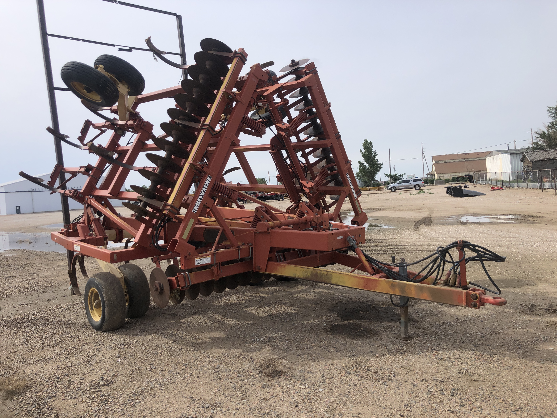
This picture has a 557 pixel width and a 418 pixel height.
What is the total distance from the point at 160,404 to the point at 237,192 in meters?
2.96

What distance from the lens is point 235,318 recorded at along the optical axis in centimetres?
538

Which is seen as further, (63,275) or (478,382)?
(63,275)

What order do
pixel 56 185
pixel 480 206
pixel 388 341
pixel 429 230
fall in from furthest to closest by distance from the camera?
pixel 480 206, pixel 429 230, pixel 56 185, pixel 388 341

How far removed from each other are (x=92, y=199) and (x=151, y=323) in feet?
7.90

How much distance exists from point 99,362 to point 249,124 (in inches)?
128

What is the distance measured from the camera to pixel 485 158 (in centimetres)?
7106

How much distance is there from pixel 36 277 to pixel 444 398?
29.5ft

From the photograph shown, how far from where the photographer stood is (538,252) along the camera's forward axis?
829cm

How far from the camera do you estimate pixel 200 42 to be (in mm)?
4781

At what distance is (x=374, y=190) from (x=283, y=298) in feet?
149

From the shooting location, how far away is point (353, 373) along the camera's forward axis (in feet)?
11.9

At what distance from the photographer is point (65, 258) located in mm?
11445

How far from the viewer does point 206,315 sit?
219 inches

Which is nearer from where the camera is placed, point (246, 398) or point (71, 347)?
point (246, 398)

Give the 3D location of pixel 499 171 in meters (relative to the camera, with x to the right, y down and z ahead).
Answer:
(26.48, -4.45, 46.28)

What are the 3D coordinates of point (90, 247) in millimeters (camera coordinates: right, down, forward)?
(-2684, 543, 5504)

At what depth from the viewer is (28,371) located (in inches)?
157

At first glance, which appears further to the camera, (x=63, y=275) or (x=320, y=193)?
(x=63, y=275)

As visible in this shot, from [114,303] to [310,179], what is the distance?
340 cm

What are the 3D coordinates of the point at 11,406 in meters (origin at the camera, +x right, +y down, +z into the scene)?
(-2.32, 1.71, 3.35)

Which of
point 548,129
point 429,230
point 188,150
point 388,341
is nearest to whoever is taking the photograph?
point 388,341

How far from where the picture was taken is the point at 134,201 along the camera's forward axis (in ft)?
17.1
